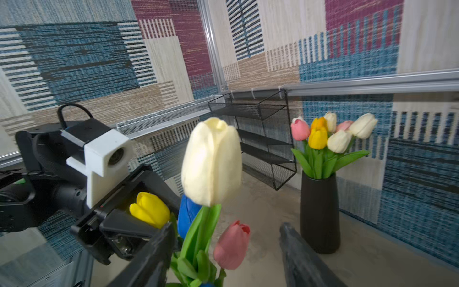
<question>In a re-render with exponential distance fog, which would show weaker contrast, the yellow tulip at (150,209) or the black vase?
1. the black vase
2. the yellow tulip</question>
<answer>1</answer>
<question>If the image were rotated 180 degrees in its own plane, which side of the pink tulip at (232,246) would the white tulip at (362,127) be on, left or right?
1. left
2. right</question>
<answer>1</answer>
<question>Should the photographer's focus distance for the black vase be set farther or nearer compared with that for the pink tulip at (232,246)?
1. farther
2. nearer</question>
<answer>1</answer>
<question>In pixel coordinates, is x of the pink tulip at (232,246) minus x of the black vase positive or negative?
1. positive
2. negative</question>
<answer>2</answer>
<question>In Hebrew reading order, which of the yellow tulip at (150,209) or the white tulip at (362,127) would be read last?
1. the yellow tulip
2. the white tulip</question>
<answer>1</answer>
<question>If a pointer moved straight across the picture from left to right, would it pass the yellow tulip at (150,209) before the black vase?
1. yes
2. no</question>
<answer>1</answer>
